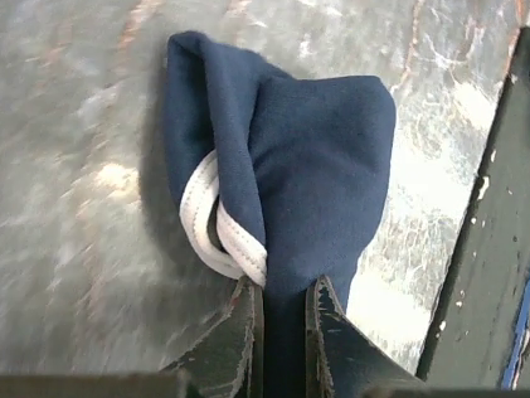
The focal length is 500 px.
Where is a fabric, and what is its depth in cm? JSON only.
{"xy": [280, 158], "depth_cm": 14.6}
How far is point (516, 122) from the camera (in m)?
0.260
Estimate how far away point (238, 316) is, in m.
0.107
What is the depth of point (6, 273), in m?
0.125
